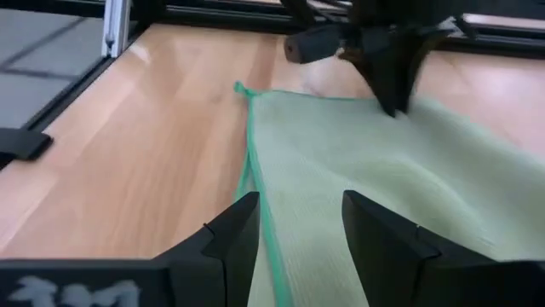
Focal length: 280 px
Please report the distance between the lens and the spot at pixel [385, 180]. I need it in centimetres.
21.0 cm.

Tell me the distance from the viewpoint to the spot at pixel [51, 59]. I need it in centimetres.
30.8 cm.

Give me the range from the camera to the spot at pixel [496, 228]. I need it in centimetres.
18.8 cm.

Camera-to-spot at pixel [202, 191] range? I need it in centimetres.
19.6 cm.

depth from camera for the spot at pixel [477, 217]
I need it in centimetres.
19.0 cm.

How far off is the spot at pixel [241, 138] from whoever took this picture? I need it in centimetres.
23.8 cm.

